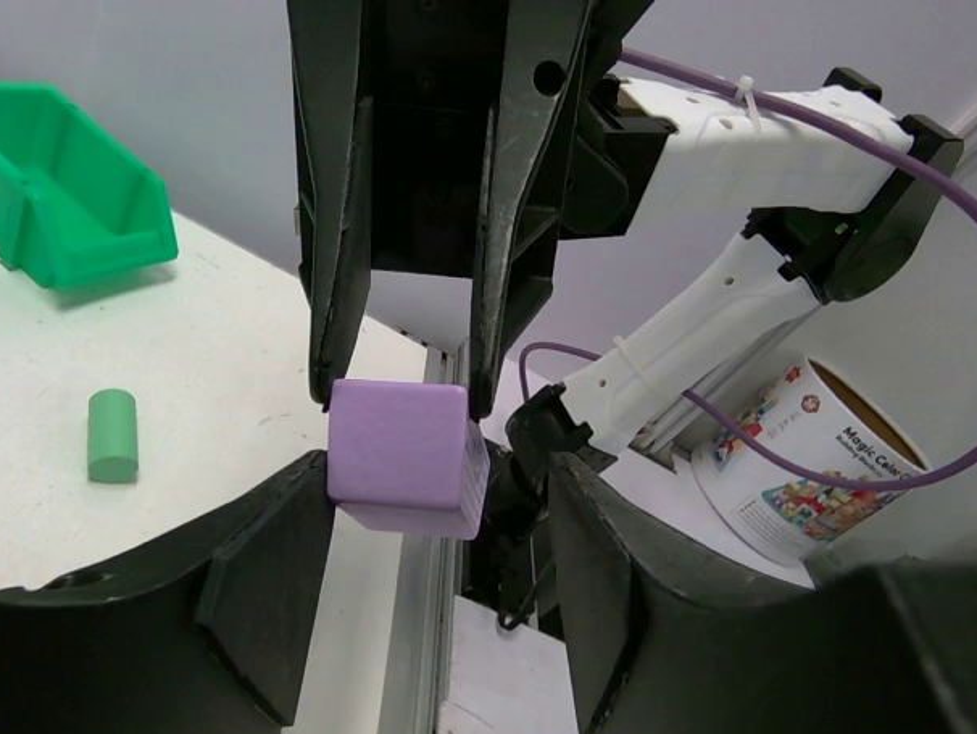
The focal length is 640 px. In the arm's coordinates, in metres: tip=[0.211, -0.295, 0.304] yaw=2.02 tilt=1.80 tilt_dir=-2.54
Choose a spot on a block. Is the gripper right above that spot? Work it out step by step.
Block: at (405, 457)
Going straight down, the gripper lands at: (439, 464)
Offset right in the image ≈ -0.012 m
Offset up in the image ≈ -0.012 m
Image right, in the arm's axes = (cos(yaw), sin(yaw)) = (cos(2.02), sin(2.02)) = (-0.434, 0.901)
Image up, in the arm's axes = (-sin(yaw), cos(yaw)) = (-0.901, -0.434)
Move = offset right × image right + offset up × image up = -0.012 × (-0.434, 0.901) + (-0.012) × (-0.901, -0.434) = (0.016, -0.006) m
New position = tip + move = (0.211, -0.295) + (0.016, -0.006) = (0.227, -0.301) m
Length of the move = √(0.016² + (-0.006)²) = 0.017 m
Lined up (within 0.02 m)? 0.017 < 0.02, so yes
